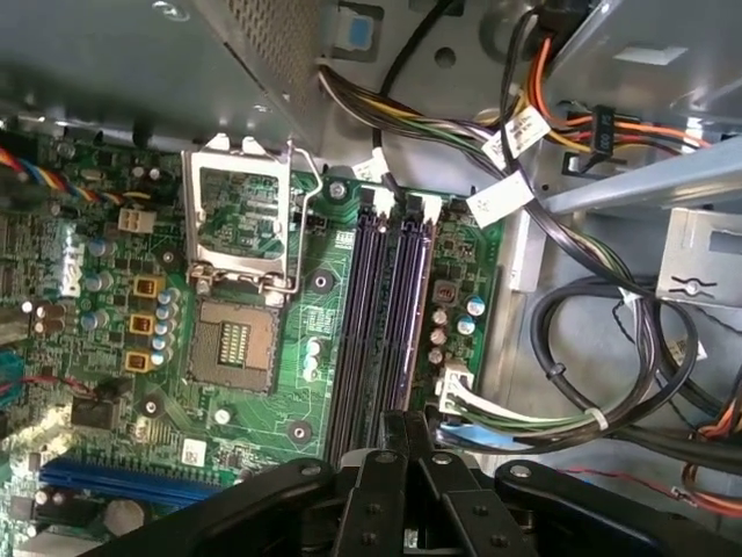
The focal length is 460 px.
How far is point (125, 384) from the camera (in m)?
0.222
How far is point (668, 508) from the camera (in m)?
0.225
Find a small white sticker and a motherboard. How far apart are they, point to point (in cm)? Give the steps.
Small white sticker: at (506, 196), depth ≈ 18.2 cm
Motherboard: at (210, 318), depth ≈ 21.9 cm
Gap in the image plane ≈ 14.0 cm
Depth gap = 21.9 - 18.2 = 3.7 cm
Total distance = √(gap in the image plane² + depth gap²) = √(14.0² + 3.7²) = 14.5 cm
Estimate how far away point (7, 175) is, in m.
0.200
